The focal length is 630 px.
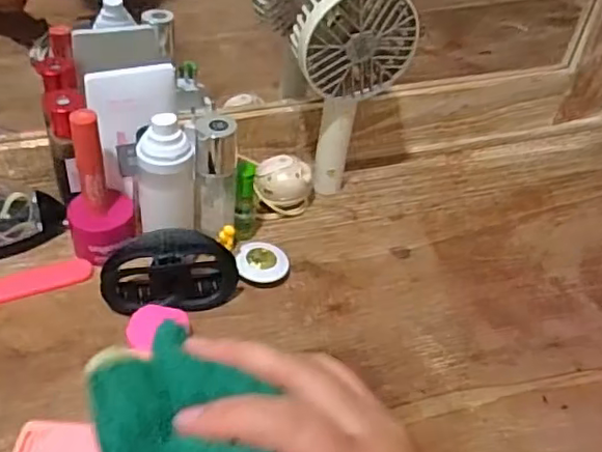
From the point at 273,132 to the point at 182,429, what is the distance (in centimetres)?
40.5

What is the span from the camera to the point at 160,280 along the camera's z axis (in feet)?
1.52

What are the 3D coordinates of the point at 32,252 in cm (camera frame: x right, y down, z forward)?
(-22.1, 2.2, 50.3)

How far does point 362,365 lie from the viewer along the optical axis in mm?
459

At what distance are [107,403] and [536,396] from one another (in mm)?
335

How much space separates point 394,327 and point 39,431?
29.7cm

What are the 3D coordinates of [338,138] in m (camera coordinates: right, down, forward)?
(0.032, -0.076, 0.557)

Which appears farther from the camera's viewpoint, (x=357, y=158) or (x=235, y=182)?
(x=357, y=158)

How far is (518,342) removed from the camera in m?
0.49

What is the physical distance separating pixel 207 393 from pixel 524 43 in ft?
2.58

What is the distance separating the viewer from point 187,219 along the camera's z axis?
0.49 m

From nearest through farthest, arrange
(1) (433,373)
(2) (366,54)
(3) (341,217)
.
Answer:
(1) (433,373), (2) (366,54), (3) (341,217)

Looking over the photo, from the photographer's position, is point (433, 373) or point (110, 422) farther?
point (433, 373)

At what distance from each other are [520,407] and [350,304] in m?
0.14

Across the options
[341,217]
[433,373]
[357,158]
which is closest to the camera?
[433,373]

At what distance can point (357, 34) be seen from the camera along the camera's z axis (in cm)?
49.0

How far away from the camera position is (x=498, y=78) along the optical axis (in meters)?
0.67

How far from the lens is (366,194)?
61.0cm

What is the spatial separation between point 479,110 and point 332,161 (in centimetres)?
19.8

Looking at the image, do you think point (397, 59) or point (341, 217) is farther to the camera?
point (341, 217)

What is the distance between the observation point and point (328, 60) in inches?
19.66

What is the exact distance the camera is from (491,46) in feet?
2.90

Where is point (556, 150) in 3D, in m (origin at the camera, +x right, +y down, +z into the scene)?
(0.270, -0.079, 0.700)
